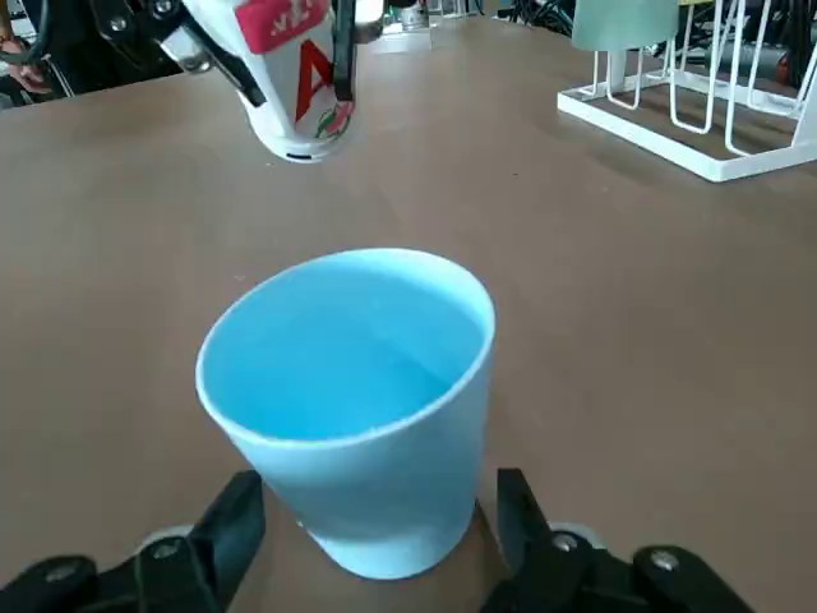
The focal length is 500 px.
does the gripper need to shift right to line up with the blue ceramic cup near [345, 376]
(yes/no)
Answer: No
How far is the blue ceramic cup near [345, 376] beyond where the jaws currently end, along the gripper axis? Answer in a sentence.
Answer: To be level with the blue ceramic cup near [345, 376], the gripper must still advance 0.018 m.
